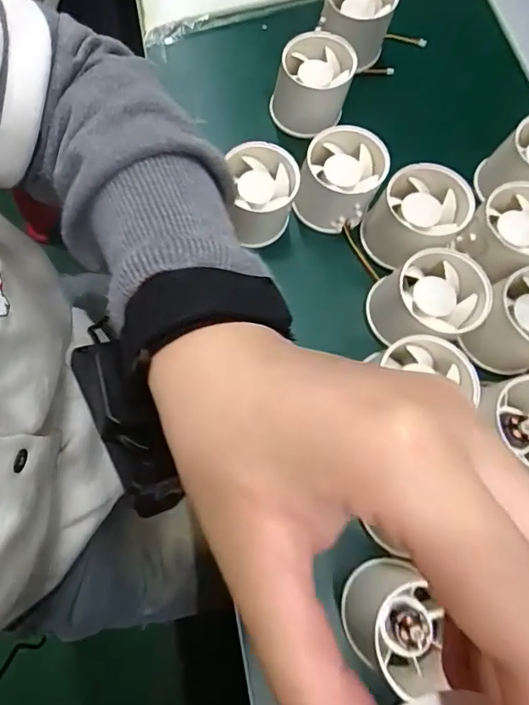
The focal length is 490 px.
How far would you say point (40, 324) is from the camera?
10.15 inches

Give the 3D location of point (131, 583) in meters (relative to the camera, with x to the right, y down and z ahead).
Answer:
(-0.132, 0.212, 0.471)

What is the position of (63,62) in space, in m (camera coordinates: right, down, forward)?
(-0.099, -0.143, 0.207)

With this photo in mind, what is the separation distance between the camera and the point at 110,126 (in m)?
0.196

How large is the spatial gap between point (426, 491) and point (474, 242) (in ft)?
0.875

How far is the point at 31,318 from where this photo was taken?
0.247m

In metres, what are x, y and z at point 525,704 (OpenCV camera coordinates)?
(0.040, 0.056, 0.098)

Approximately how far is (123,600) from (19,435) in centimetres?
28.8

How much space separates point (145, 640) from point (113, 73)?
0.705 meters

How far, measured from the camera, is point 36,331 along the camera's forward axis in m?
0.254

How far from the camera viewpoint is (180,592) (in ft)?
1.596

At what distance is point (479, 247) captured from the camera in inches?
12.83

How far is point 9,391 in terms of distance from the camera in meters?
0.236

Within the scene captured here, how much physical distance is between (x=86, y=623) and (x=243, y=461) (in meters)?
0.441

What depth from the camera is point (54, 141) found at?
0.212 meters

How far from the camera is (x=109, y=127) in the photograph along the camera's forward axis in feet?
0.641

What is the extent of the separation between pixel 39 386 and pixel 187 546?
0.895 ft

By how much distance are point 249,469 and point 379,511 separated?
1.16 inches
